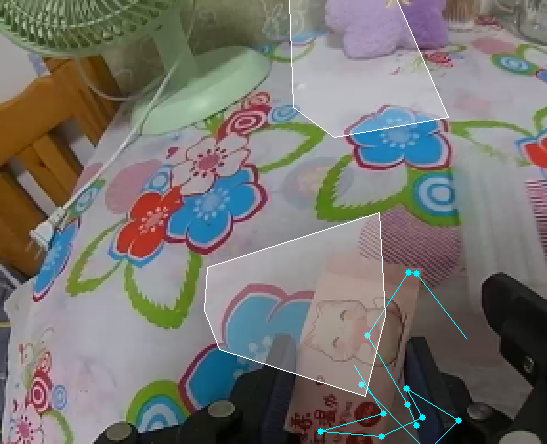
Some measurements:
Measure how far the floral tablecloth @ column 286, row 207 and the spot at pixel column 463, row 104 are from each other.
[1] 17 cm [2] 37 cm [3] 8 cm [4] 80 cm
[1] 17 cm
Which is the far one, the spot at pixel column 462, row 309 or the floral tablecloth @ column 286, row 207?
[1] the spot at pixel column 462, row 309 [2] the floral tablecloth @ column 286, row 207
[2] the floral tablecloth @ column 286, row 207
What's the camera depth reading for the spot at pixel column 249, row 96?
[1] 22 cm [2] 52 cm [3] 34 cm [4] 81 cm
[3] 34 cm
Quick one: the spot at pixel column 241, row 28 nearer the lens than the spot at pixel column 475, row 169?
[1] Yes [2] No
[2] No
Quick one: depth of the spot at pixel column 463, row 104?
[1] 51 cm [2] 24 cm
[2] 24 cm
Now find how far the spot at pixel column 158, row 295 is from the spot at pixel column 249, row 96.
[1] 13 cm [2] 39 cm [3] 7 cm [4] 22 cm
[4] 22 cm
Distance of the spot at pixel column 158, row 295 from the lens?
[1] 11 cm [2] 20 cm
[2] 20 cm
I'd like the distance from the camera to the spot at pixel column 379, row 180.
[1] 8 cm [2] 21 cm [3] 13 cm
[2] 21 cm
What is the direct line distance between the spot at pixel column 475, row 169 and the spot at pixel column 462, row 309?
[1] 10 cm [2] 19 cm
[1] 10 cm
